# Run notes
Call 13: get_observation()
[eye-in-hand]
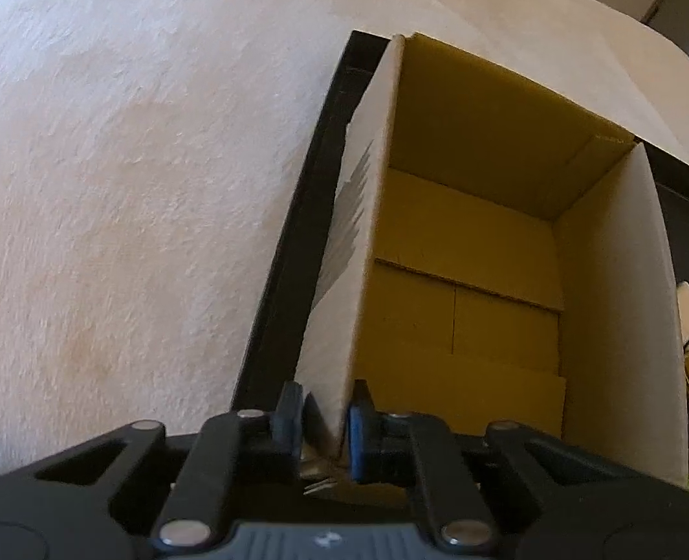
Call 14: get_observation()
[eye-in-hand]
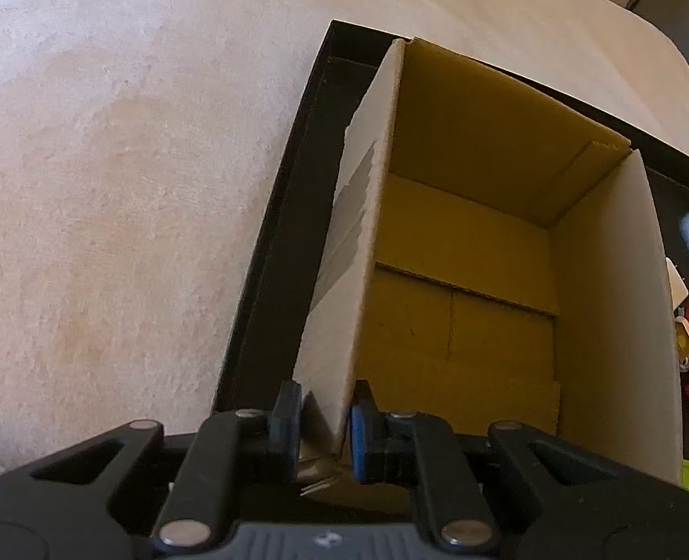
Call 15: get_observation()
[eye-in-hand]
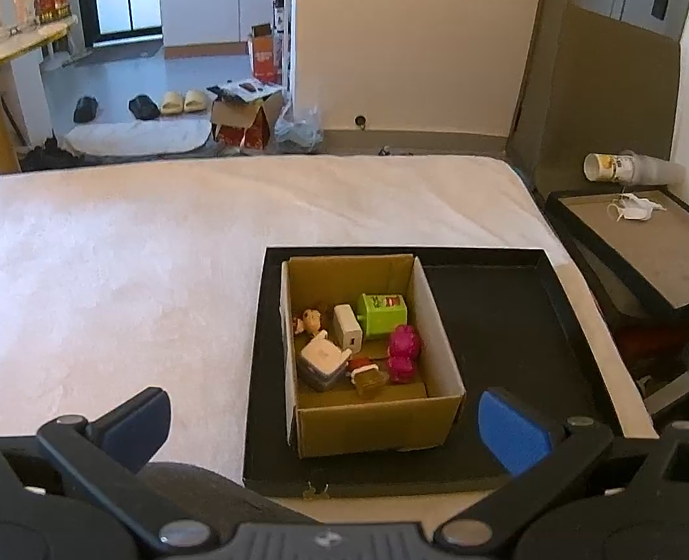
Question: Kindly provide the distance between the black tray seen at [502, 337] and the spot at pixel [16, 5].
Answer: 136.8 cm

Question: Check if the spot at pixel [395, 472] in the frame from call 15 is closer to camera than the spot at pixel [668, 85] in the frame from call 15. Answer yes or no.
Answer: yes

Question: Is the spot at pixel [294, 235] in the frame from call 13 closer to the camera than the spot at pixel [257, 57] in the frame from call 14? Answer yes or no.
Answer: yes

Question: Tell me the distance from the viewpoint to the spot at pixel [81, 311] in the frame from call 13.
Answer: 22.2 cm

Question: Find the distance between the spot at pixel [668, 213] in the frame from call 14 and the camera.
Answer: 35.5 cm

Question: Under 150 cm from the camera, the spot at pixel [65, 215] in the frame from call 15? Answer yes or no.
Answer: yes

